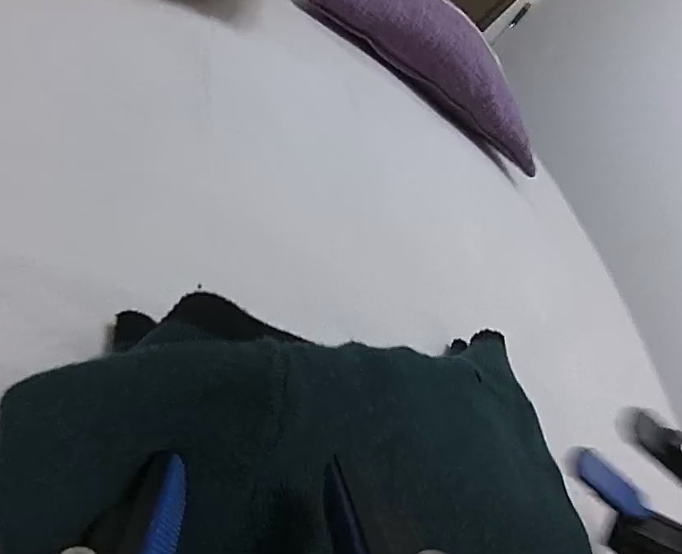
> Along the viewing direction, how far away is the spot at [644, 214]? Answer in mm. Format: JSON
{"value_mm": 1575}
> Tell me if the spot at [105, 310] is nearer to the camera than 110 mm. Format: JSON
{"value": false}
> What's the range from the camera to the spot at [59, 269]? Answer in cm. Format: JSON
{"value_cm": 14.3}
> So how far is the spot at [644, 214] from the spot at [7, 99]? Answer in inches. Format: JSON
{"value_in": 73.7}
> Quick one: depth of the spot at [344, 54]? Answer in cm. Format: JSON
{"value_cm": 54.8}
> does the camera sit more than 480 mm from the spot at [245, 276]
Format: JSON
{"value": false}
